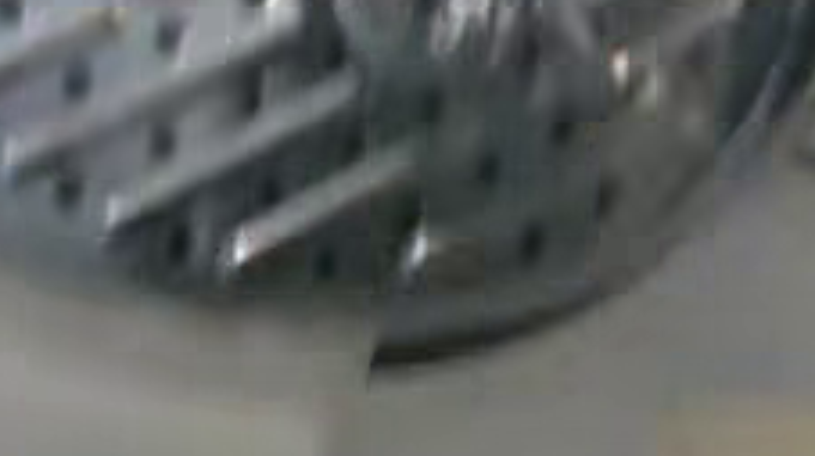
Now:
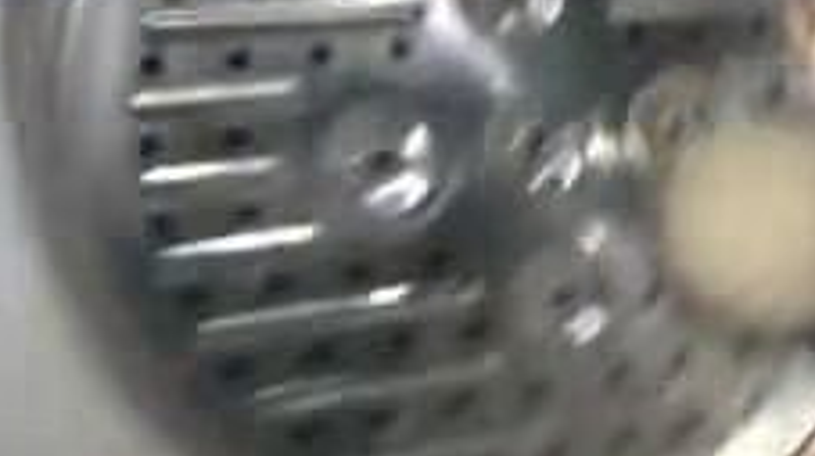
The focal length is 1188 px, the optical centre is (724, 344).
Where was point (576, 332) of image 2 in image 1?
[454, 22]
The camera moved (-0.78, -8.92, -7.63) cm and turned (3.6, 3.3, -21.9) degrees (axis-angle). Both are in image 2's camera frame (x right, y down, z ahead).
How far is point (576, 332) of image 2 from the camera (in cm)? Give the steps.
In image 1: (454, 22)
Lens distortion: small
Without the rotation = (454, 22) rotated by (-3.6, -3.3, 21.9) degrees = (514, 7)
Shift in y = 7 - 332 = -325 px
Pixels from centre = 7 - 344 = -337 px
Depth = (focal length * move down - pixels from centre * move ahead) / shift = (1188 * (-8.92) - (-337) * (-7.63)) / (-325) = (-10596.96 - 2571.31) / (-325) = -13168.27 / (-325) = 40.5 cm
